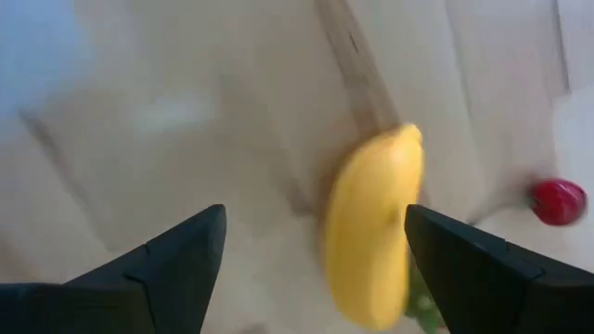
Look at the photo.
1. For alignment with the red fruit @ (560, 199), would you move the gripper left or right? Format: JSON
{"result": "right"}
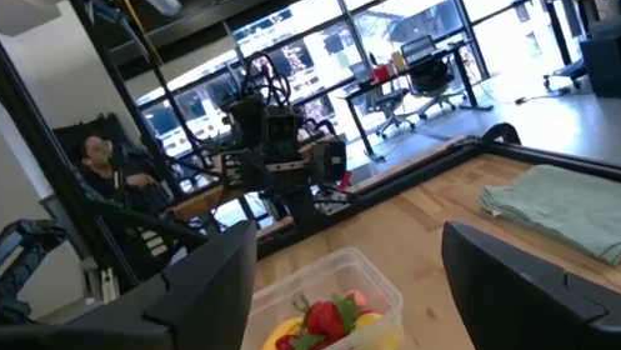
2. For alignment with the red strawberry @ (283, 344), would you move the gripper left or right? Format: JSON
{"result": "left"}
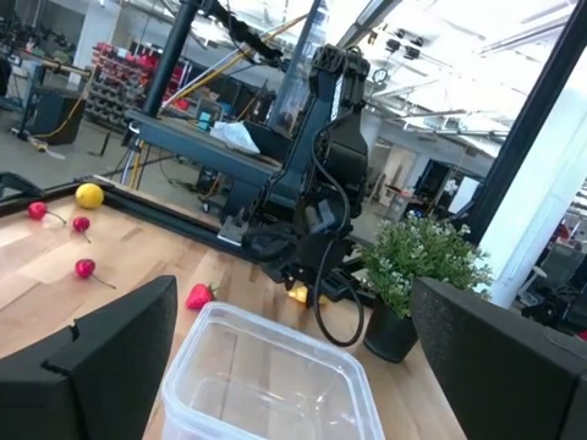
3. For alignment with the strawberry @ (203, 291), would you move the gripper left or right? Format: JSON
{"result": "left"}
